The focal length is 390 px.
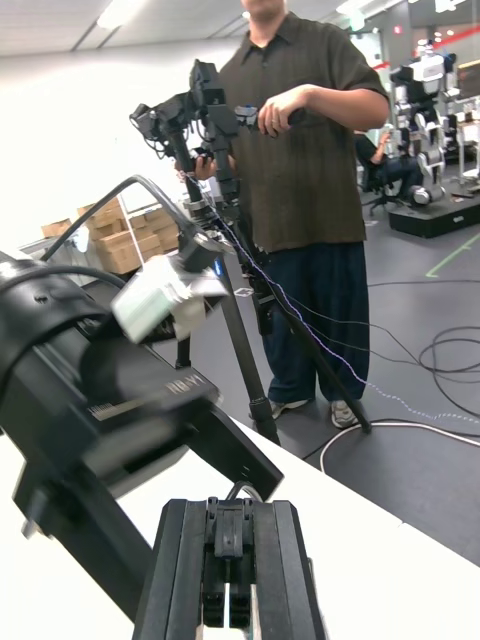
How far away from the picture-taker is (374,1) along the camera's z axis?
15.528ft

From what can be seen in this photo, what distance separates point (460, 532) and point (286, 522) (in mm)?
1413

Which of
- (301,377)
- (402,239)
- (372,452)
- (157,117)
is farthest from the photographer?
(402,239)

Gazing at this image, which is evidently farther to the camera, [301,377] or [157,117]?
[301,377]

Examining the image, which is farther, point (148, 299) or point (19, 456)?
point (19, 456)

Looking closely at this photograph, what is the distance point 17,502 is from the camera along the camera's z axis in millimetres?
171

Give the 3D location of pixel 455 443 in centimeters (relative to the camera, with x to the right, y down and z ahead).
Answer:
(84.5, 46.8, 148.9)

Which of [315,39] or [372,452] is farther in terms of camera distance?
[372,452]

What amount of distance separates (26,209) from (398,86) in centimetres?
398.5

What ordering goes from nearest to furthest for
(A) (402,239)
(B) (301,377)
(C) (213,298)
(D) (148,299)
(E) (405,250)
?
(D) (148,299) < (C) (213,298) < (B) (301,377) < (E) (405,250) < (A) (402,239)

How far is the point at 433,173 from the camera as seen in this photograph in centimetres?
401.3

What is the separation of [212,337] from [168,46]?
4263mm

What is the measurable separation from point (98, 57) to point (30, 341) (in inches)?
221.25

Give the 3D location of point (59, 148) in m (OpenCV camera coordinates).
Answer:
(-1.995, -1.971, 4.446)

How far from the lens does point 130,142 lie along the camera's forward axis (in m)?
4.286

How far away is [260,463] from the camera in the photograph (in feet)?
0.733

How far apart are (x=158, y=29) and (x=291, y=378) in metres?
4.944

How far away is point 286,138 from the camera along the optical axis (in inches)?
44.32

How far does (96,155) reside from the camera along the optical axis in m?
4.682

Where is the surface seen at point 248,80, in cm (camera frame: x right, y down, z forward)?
(4.1, -70.7, 114.5)

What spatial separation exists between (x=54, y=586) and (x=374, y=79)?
48.41 inches

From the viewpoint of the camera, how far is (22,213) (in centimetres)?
432.7

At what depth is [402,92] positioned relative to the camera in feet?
11.475
